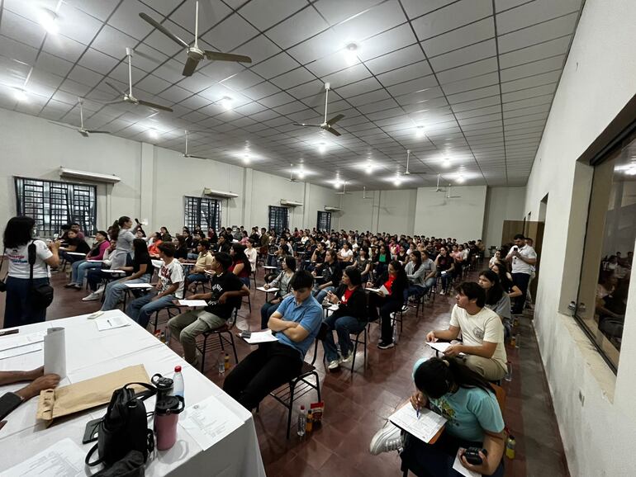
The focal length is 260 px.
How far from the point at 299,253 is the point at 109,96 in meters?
6.50

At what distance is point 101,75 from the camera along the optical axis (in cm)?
475

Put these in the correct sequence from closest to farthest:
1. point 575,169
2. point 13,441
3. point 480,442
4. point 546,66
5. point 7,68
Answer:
point 13,441
point 480,442
point 575,169
point 546,66
point 7,68

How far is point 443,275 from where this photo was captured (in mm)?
6301

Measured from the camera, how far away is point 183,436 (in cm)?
107

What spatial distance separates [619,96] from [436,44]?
2.43 m

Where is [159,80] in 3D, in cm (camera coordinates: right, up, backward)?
(-294, 294, -476)

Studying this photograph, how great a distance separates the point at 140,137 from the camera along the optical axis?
8562 millimetres

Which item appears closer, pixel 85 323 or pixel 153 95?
pixel 85 323

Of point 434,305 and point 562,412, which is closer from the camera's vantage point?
point 562,412

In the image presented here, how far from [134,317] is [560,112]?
6657 mm

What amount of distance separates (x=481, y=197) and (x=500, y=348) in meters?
13.4

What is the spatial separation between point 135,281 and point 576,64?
20.9 ft

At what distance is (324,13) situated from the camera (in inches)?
116

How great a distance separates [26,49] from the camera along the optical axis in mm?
4066

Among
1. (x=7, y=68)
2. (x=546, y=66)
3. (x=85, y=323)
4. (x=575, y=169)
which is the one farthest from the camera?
(x=7, y=68)

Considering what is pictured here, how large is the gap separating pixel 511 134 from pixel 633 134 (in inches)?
219

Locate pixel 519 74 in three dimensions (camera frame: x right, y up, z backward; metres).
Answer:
(3.07, 2.50, -3.89)

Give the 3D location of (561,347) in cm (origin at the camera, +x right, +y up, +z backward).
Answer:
(227, -102, -239)

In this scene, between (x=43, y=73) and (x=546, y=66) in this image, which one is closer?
(x=546, y=66)

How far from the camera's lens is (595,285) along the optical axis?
2252 millimetres

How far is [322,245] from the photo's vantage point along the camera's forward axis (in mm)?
8422

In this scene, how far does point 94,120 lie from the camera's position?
7156 millimetres
